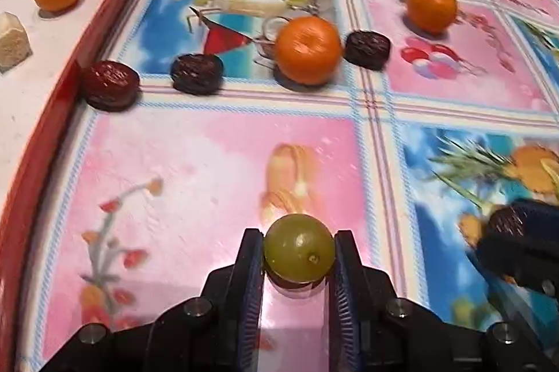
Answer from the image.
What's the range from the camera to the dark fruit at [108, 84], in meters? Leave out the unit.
0.146
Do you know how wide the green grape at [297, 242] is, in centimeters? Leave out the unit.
2.3
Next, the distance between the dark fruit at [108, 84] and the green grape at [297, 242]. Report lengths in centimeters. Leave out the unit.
11.2
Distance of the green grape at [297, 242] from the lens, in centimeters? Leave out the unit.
10.8
